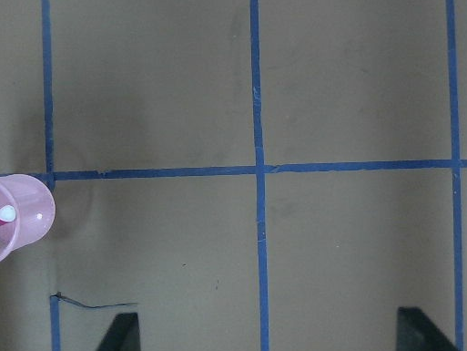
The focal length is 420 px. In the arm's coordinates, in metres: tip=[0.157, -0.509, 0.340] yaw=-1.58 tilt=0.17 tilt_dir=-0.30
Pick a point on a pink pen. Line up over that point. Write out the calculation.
Pink pen: pixel (5, 216)
Going straight down, the gripper lands at: (234, 233)
Offset right in the picture ≈ -0.204 m
Offset up in the picture ≈ 0.032 m
Picture right, in the arm's axes = (cos(yaw), sin(yaw)) = (cos(-1.58), sin(-1.58)) = (-0.009, -1.000)
Picture up, in the arm's axes = (-sin(yaw), cos(yaw)) = (1.000, -0.009)
Move = offset right · picture right + offset up · picture up = -0.204 · (-0.009, -1.000) + 0.032 · (1.000, -0.009) = (0.034, 0.204) m
Goal = tip + move = (0.157, -0.509) + (0.034, 0.204) = (0.191, -0.305) m
Distance to move = √(0.034² + 0.204²) = 0.207 m
Already lined up (within 0.02 m)? 0.207 ≥ 0.02, so no
